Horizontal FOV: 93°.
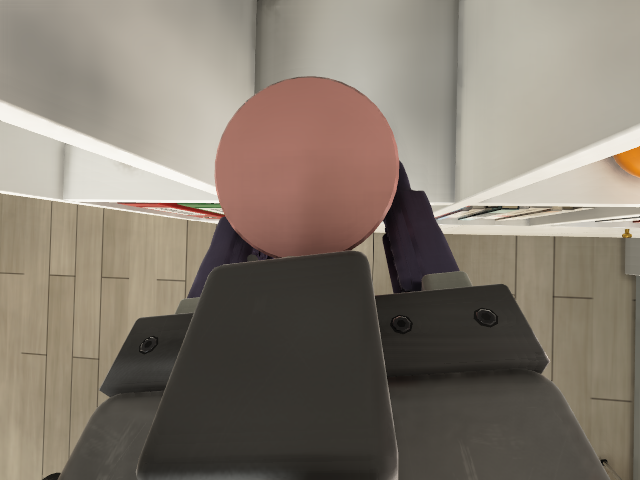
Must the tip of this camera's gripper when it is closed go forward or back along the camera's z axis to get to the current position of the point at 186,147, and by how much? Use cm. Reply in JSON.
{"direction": "forward", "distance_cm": 10.4}

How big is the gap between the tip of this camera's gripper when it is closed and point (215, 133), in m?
0.21

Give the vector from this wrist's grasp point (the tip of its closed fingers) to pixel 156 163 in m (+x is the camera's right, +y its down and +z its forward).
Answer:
(-0.121, -0.032, 0.066)

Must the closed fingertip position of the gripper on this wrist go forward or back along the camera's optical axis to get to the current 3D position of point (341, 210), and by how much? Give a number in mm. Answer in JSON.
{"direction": "back", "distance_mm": 63}

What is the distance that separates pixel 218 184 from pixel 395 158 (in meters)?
0.06

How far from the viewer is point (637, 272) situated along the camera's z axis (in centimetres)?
127.3

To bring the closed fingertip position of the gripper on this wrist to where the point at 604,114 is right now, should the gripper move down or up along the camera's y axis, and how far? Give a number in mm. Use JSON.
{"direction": "up", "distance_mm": 39}

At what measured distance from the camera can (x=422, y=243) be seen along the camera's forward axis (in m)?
0.10

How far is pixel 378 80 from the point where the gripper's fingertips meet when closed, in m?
0.32

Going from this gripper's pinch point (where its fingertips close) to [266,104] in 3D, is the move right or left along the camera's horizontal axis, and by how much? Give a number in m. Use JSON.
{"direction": "left", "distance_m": 0.019}

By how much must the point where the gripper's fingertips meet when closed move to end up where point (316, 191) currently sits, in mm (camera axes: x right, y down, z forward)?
(-3, 9, -62)

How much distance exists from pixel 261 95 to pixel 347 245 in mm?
55

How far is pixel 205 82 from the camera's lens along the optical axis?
0.950ft

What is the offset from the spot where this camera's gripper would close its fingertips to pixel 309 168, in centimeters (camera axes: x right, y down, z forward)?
(-0.5, 0.2, -6.2)

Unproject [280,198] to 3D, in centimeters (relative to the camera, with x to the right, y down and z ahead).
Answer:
(-1.2, -1.3, 9.6)

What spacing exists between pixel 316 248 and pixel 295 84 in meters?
0.05

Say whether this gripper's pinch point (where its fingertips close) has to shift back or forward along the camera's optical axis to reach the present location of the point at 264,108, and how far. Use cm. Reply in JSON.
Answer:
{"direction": "back", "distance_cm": 6.0}

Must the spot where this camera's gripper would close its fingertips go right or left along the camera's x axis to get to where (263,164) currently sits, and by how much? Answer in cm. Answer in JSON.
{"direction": "left", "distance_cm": 2.0}

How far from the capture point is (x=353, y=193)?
0.09 meters

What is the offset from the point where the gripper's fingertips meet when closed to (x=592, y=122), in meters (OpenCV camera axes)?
(0.141, -0.038, 0.004)
